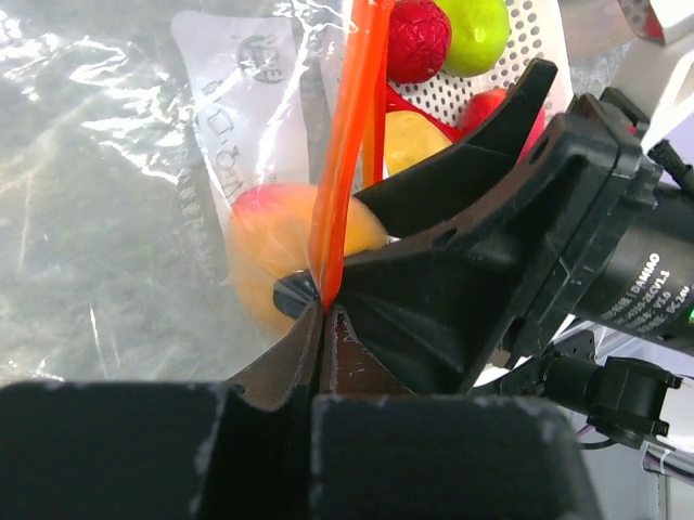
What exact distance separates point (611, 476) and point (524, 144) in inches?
27.25

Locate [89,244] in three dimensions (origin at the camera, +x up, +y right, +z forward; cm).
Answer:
(1.2, -17.0, 28.0)

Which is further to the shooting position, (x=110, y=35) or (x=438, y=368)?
(x=110, y=35)

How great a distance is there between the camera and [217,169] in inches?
12.60

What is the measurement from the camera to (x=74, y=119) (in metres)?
0.271

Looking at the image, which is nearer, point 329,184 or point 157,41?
point 329,184

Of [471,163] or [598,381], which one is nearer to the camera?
[471,163]

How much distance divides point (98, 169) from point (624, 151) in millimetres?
296

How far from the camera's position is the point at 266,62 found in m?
0.334

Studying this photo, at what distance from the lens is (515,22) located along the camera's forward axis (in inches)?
15.84

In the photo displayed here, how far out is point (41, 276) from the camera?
26.7cm

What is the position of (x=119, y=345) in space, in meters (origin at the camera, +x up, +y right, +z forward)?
(-0.057, -0.157, 0.293)

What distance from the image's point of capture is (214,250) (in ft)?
1.058

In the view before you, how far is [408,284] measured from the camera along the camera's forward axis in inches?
5.38

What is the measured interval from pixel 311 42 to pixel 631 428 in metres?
0.473

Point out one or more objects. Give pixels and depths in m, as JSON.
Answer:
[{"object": "red ball", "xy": [419, 33], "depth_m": 0.327}, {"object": "orange-red zipper strip", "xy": [336, 185], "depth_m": 0.131}, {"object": "fruit", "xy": [271, 248], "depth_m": 0.173}]

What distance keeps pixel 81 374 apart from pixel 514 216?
29.5cm

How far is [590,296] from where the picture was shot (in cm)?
13.9
